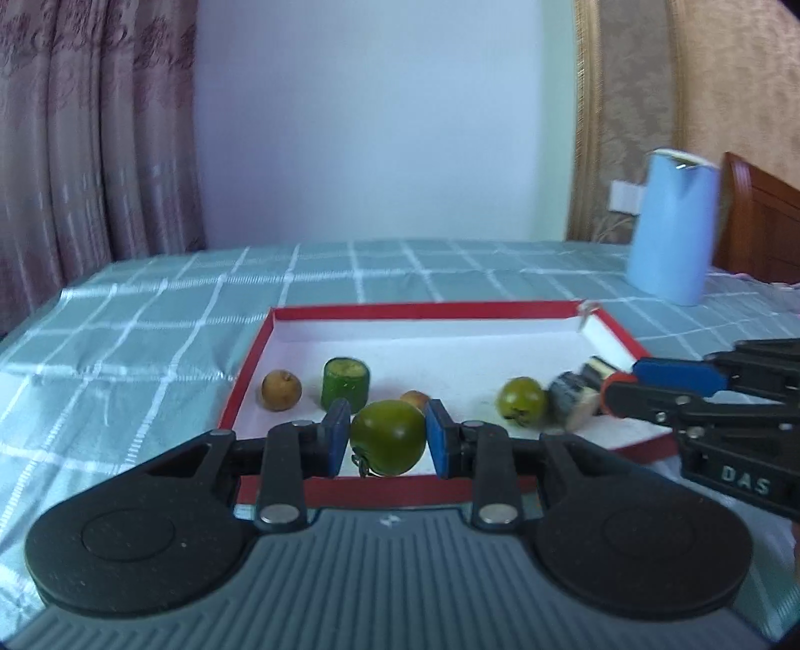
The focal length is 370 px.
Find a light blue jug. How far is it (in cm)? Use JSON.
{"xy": [673, 238], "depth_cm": 42.6}
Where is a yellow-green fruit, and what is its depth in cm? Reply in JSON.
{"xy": [387, 432], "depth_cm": 13.6}
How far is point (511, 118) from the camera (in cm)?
94.5
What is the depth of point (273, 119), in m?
1.013
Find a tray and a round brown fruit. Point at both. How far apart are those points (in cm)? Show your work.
Tray: pixel (456, 353), depth: about 31.7 cm
Round brown fruit: pixel (281, 389), depth: about 23.8 cm
Offset across the image: about 13.0 cm
Depth offset = 31.7 - 23.8 = 7.9 cm
Total distance = sqrt(offset across the image^2 + depth offset^2) = sqrt(13.0^2 + 7.9^2) = 15.2 cm
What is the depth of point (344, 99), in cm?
97.4
